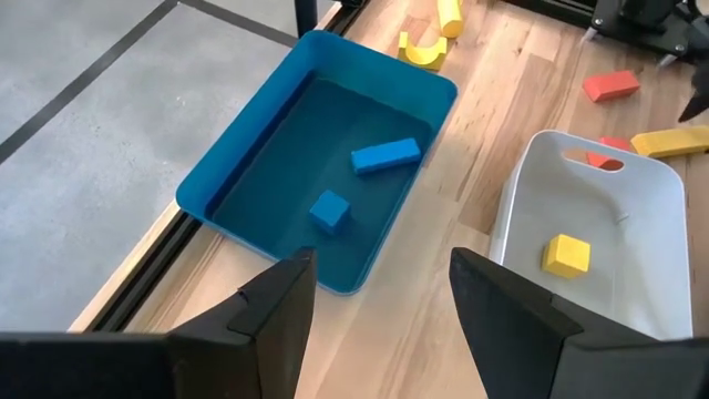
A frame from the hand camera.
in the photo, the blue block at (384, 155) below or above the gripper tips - above
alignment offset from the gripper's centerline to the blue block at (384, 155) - right by 2.0 centimeters, then down by 3.1 centimeters
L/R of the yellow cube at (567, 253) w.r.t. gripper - right
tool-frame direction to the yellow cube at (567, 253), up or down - down
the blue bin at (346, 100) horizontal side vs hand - left
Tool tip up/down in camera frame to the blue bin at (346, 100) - up
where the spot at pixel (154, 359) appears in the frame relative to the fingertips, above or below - below
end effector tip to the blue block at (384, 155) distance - 29.6 centimeters
